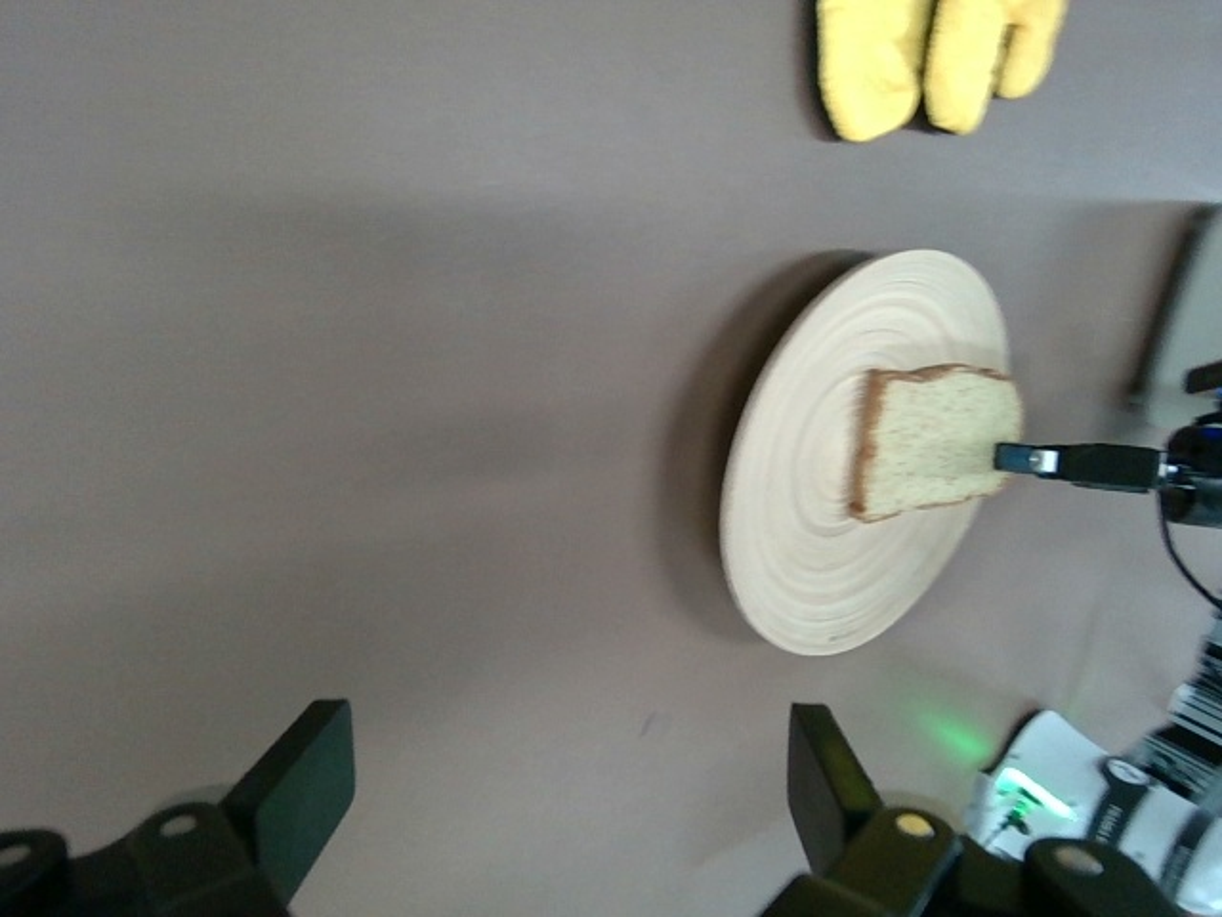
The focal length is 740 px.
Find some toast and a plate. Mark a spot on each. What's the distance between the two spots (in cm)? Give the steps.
Toast: pixel (930, 440), depth ≈ 55.8 cm
Plate: pixel (821, 554), depth ≈ 55.7 cm
Offset across the image ≈ 12.0 cm
Depth offset = 55.8 − 55.7 = 0.1 cm
Straight-line distance = √(offset across the image² + depth offset²) = √(12.0² + 0.1²) = 12.0 cm
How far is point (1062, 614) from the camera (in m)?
0.933
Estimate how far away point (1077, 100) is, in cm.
60.4
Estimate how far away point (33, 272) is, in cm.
26.1
